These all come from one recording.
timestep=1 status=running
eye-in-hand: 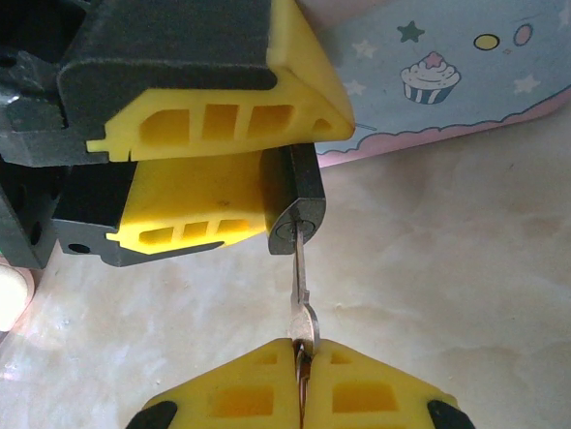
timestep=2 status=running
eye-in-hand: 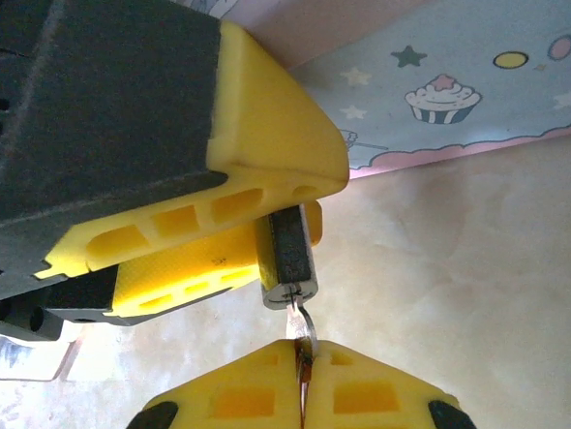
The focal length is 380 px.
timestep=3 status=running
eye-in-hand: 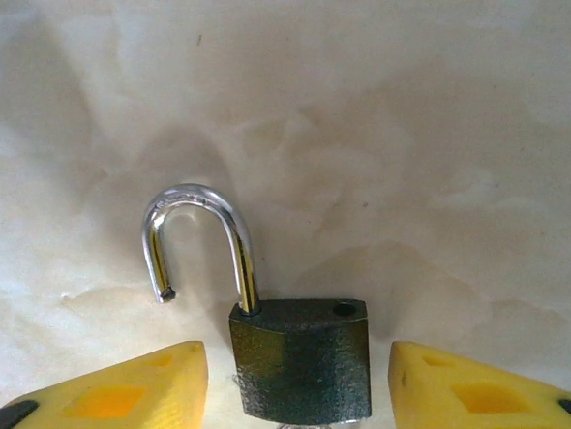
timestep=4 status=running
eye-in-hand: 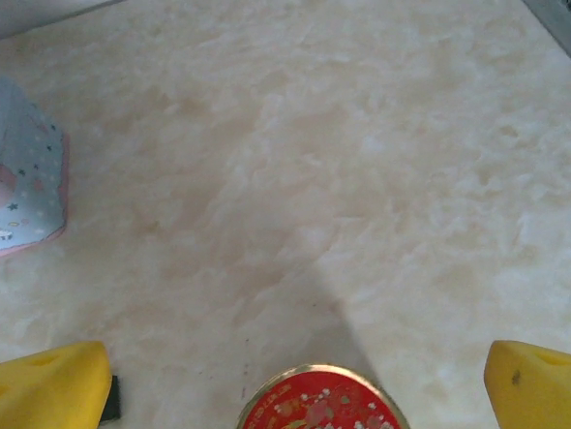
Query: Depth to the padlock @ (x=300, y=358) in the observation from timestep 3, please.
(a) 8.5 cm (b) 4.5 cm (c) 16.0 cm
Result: a
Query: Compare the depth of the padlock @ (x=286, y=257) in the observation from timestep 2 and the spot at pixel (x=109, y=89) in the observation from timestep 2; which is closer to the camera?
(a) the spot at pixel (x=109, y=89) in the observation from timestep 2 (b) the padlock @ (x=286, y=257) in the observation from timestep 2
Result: a
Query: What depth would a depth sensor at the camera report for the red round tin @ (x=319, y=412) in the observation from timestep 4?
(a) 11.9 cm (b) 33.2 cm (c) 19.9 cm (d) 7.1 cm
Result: c
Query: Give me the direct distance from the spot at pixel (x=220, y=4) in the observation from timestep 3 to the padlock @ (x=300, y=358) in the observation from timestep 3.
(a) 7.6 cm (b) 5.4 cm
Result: a
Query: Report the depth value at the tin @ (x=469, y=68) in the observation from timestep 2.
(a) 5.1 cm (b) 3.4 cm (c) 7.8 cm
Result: c
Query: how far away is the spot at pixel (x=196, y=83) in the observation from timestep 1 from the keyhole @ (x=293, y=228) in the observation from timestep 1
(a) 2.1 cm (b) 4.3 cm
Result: b
